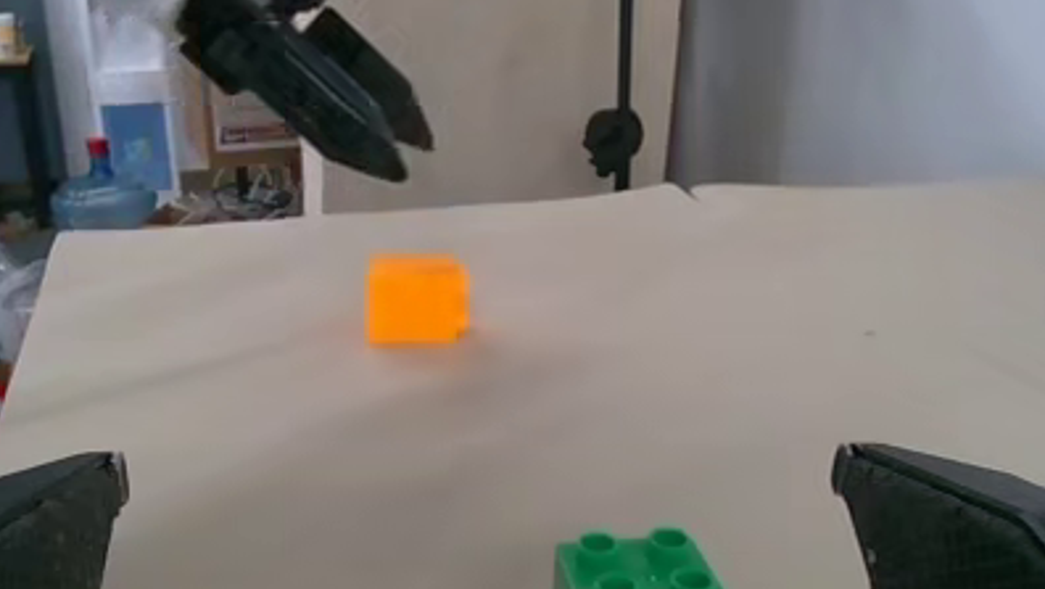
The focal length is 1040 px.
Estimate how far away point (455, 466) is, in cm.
34.9
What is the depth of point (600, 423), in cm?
37.9
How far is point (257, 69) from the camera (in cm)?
37.3
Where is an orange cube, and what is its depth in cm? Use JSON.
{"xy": [415, 294], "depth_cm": 44.0}
